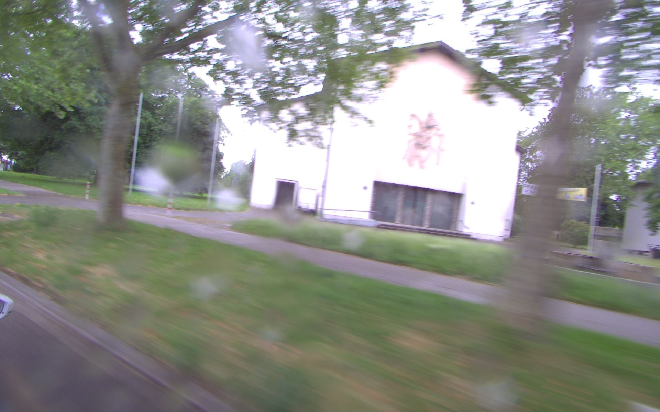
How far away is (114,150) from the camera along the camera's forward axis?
8.03m

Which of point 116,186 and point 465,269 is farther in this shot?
point 465,269

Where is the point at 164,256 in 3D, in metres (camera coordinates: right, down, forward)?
(-3.34, 0.79, 6.77)

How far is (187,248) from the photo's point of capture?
764cm

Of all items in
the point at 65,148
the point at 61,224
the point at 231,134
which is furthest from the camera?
the point at 231,134

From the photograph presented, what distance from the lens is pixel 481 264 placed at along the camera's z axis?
9493mm

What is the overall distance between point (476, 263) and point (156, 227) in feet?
31.1

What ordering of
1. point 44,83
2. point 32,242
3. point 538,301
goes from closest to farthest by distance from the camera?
1. point 538,301
2. point 32,242
3. point 44,83

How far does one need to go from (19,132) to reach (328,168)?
91.4 feet

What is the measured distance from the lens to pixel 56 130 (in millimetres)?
29216

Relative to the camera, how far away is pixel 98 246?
677 centimetres

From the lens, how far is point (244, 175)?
75.7 metres

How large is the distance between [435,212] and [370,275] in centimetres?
2293

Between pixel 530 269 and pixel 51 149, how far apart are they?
126 feet

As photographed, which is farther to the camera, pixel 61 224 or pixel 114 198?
pixel 61 224

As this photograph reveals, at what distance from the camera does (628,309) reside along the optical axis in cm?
687

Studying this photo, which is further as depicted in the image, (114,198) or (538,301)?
(114,198)

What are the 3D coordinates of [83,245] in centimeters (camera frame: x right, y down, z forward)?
(-494, 58, 674)

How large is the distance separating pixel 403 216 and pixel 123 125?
23479mm

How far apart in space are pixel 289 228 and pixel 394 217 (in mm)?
17605

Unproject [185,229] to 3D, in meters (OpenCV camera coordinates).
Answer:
(-4.88, 0.46, 11.31)

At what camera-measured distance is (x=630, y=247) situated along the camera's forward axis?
40662 mm

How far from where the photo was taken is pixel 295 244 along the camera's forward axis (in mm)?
11043
